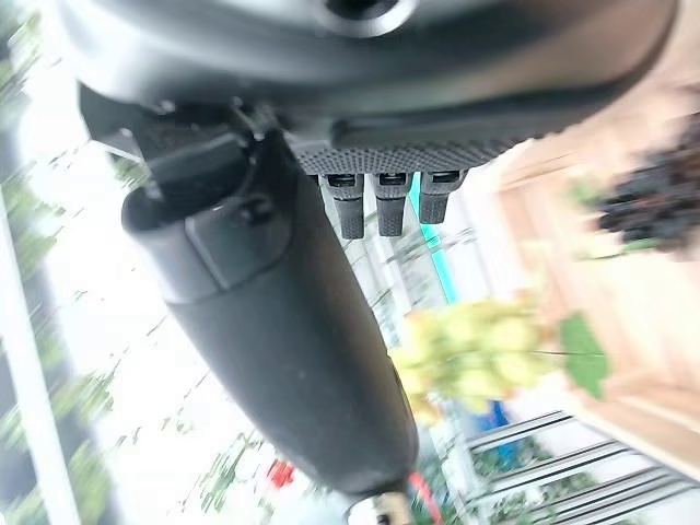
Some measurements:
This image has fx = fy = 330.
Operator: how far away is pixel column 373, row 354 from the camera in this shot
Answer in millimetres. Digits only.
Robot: 82
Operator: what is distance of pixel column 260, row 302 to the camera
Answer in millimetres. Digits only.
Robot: 61
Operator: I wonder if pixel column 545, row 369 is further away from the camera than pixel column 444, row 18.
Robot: Yep.
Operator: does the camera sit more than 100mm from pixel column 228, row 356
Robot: Nope.
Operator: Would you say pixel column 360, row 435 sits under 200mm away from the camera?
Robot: Yep.
